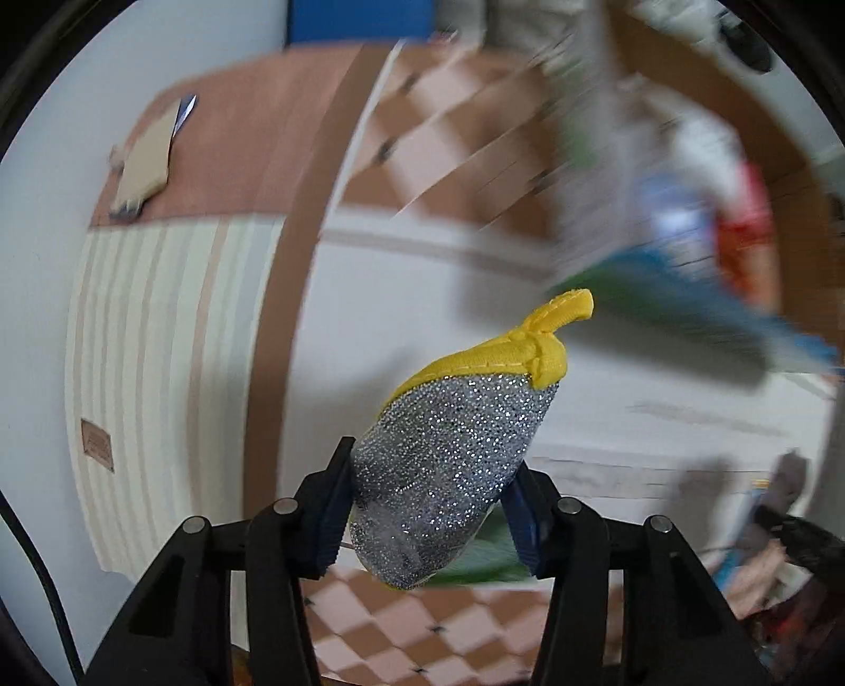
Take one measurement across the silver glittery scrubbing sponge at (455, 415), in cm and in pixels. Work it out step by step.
Physical size ≈ 4.3 cm
Edges: (405, 382), (521, 459)
Apparent size = √((521 - 405)² + (459 - 382)²) = 139 px
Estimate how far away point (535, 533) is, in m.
0.070
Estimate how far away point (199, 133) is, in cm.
23.9
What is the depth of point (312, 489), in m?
0.084
